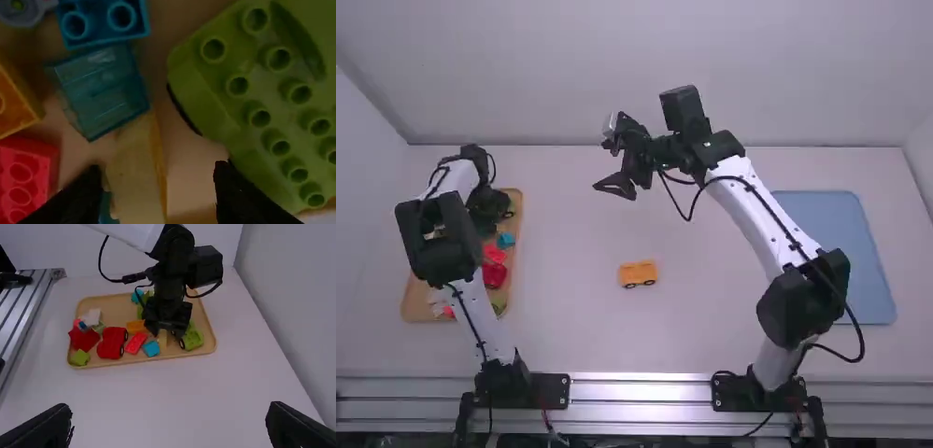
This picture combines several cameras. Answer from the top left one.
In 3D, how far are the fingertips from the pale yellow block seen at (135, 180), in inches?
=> 0.5
